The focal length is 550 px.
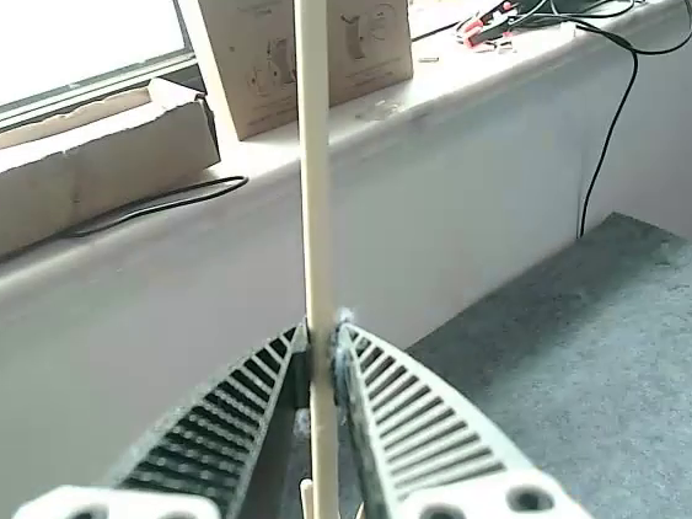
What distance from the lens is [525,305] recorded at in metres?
0.617

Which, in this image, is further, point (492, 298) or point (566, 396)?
point (492, 298)

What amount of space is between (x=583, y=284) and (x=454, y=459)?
592 mm

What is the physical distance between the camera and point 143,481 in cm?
8.4

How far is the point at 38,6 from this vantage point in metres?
0.536

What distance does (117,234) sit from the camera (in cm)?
35.5

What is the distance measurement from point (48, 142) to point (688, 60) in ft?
2.388

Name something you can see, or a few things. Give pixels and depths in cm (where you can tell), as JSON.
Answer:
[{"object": "low cardboard box", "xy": [76, 162], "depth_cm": 34.4}, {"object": "upright cardboard box", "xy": [370, 27], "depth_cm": 47.6}, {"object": "bright window", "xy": [64, 16]}, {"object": "white window ledge", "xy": [468, 90]}, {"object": "black cable", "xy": [162, 206]}]

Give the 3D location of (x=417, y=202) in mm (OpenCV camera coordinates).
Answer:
(68, -54, 524)

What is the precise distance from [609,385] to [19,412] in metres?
0.478

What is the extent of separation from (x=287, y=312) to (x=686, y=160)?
632 mm

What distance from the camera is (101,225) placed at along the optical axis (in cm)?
36.0

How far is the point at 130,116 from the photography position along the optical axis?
436 millimetres

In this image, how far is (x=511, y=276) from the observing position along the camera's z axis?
2.154 ft

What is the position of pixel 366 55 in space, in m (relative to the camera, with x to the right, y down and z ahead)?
(0.018, -0.179, 0.485)

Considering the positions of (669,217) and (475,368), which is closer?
(475,368)

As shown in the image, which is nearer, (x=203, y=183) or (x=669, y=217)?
(x=203, y=183)

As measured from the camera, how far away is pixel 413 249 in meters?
0.547
